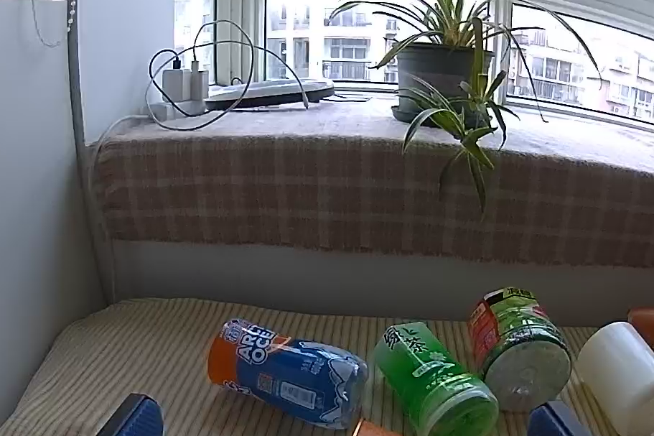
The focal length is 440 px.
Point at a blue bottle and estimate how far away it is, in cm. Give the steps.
Position in the image: (293, 372)
Edges: (209, 352), (362, 397)
Size in the image = √((362 - 209)² + (397 - 352)²) = 159 px
Physical size ≈ 13.2 cm
Distance = focal length · physical size / size in the image = 440 · 13.2 / 159 = 36.5 cm
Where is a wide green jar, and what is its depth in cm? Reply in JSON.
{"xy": [520, 350], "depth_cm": 33.8}
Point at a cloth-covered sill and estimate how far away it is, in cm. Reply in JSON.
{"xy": [340, 182], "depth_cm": 48.5}
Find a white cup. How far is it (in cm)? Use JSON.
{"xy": [627, 379], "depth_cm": 31.7}
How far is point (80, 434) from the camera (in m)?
0.314
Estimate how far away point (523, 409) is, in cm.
36.2
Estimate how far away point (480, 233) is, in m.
0.498
